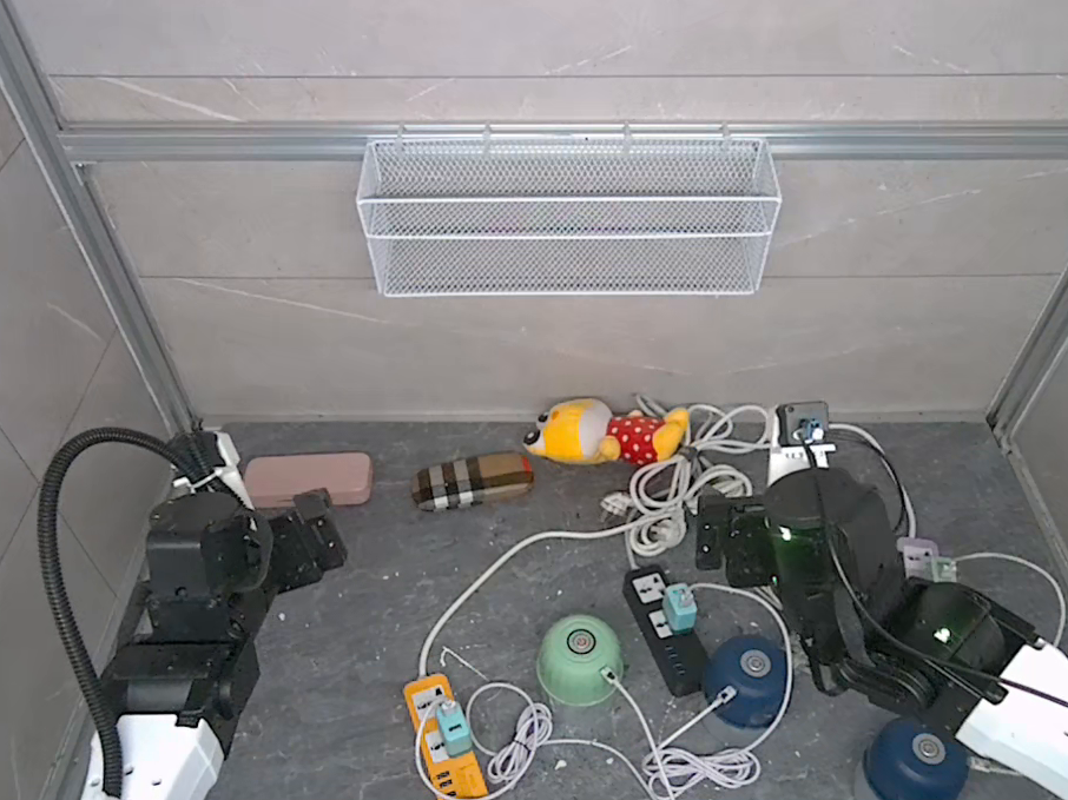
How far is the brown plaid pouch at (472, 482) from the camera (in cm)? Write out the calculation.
Edges: (412, 494), (532, 470)
Real span ≈ 16.1 cm
Apparent span = √((532 − 412)² + (494 − 470)²) = 122 px
Focal length ≈ 860 px
Distance from the camera = focal length × real span / apparent span = 860 × 16.1 / 122 = 113.5 cm
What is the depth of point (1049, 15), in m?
0.862
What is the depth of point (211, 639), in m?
0.577
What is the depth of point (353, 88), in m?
0.901
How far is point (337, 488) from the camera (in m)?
1.128
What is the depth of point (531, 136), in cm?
91.8
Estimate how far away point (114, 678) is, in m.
0.531
